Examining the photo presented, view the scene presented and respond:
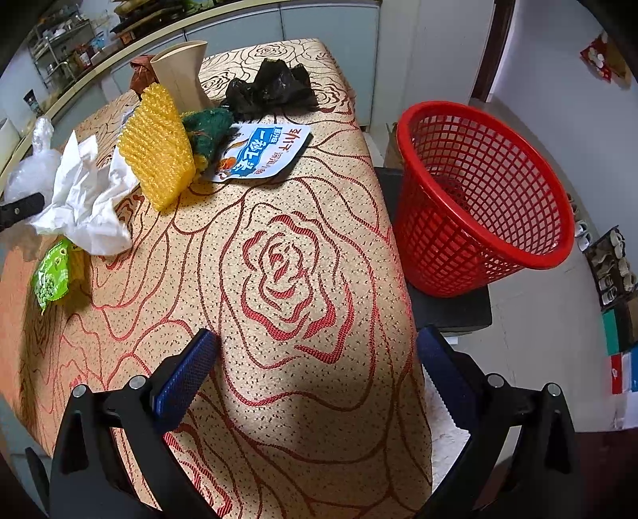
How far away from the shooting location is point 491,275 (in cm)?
18.4

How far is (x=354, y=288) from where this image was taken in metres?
0.120

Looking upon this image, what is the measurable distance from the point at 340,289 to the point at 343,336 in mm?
23

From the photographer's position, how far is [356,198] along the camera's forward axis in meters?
0.142

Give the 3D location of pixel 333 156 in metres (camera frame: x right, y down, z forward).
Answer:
(0.012, -0.073, 0.159)

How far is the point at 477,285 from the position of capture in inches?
8.87

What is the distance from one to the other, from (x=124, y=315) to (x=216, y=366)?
0.248ft

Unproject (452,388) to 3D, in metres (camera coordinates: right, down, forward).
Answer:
(0.050, 0.046, 0.071)

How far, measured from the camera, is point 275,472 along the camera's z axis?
0.083 meters

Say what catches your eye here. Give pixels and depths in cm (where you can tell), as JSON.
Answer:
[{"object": "red mesh basket", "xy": [479, 192]}, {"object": "green scrubby wad", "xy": [209, 132], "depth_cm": 15.1}, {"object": "green snack wrapper", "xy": [52, 276]}, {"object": "black plastic bag", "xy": [271, 88], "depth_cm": 15.9}, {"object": "dark stool", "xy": [451, 311], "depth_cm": 29.3}, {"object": "blue-and-white food pouch", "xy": [263, 152], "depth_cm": 15.9}]

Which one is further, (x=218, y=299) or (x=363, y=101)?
(x=363, y=101)

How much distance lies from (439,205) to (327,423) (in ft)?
0.474

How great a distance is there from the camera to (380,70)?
77.9 cm

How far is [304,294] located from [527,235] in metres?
0.275

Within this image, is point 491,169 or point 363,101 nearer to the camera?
point 491,169

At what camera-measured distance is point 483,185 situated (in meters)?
0.271

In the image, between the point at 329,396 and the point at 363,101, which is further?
the point at 363,101

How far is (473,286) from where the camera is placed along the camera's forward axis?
226 mm
